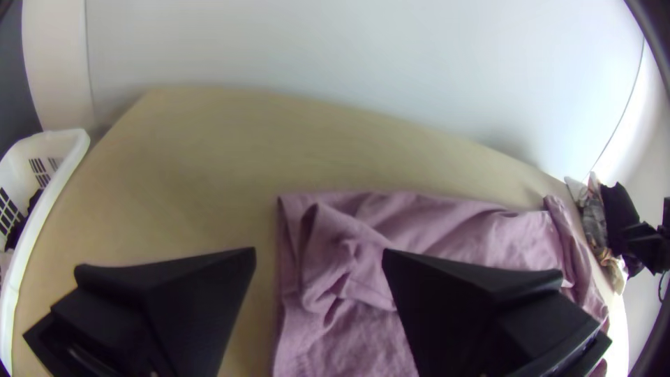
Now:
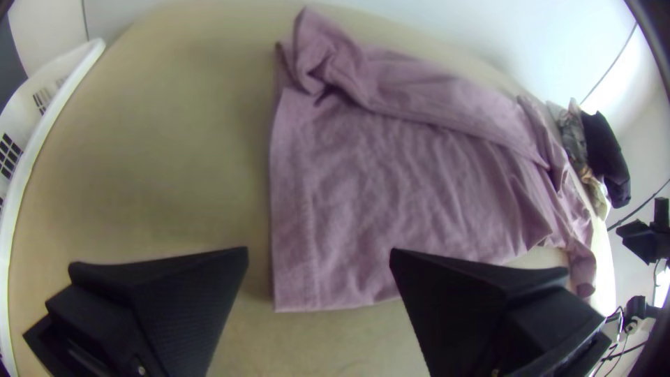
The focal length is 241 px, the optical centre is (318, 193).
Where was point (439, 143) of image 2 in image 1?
hidden
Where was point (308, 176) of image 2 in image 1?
out of view
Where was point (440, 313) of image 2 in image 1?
on the gripper
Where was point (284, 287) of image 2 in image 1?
out of view
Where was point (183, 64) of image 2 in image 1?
[166, 219]
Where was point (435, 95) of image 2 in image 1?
[468, 259]
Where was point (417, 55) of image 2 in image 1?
[445, 181]
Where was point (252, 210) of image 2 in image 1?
out of view
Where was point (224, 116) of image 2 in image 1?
hidden
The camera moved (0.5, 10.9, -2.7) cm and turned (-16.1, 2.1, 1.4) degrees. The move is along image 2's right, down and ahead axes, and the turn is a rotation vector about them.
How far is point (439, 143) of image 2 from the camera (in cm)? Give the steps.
In image 1: hidden, so can't triangulate
Estimated depth ≈ 20.4 cm
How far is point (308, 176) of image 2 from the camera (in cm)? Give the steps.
In image 1: out of view, so can't triangulate
Estimated depth ≈ 16.0 cm
